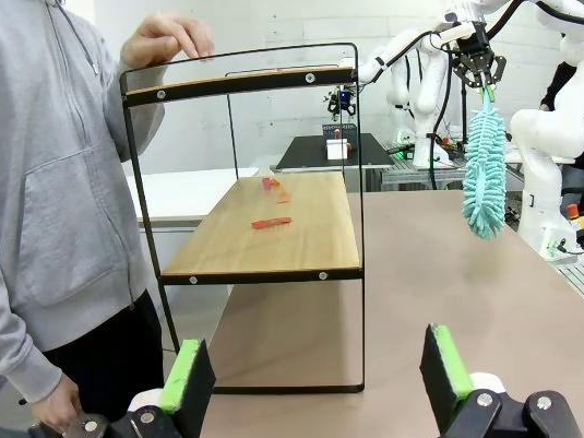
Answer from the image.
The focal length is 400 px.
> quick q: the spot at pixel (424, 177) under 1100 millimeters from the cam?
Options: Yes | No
No
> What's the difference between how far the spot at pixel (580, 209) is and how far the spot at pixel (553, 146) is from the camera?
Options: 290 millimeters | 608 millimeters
290 millimeters
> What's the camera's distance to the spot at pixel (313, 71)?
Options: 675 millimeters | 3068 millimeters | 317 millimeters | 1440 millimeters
317 millimeters
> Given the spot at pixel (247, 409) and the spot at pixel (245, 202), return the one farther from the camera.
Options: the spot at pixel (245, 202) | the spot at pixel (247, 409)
the spot at pixel (245, 202)
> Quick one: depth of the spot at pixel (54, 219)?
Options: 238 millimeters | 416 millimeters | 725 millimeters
416 millimeters
